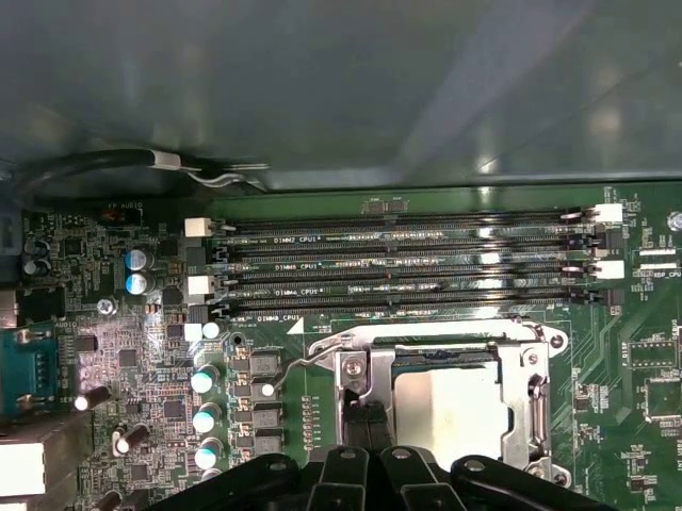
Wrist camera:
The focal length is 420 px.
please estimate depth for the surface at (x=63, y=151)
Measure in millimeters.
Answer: 107mm
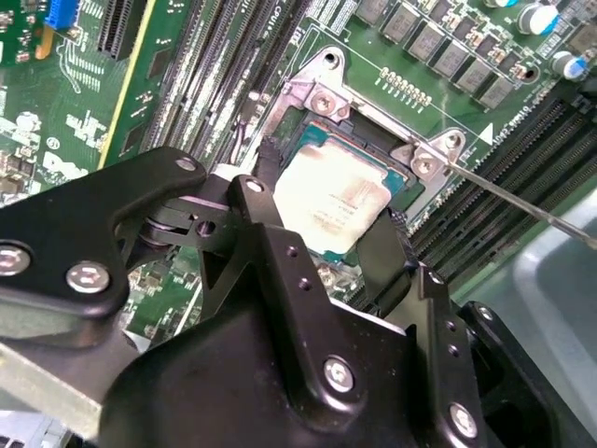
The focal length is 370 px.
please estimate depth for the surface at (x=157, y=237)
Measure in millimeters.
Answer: 98mm
